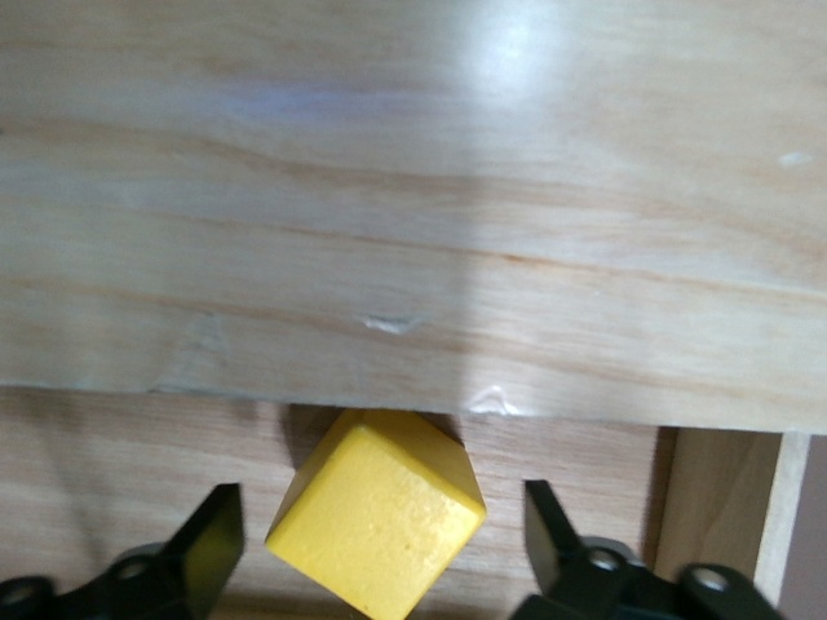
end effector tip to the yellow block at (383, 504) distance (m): 0.012
